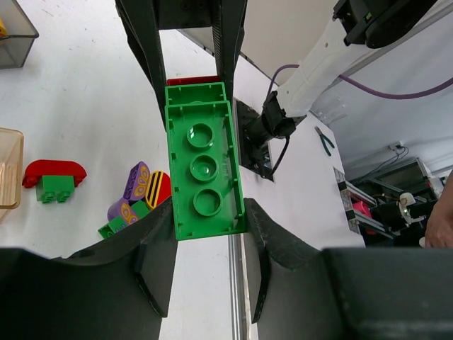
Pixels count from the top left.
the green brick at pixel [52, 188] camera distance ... 0.304 metres.
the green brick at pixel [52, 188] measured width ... 0.039 metres.
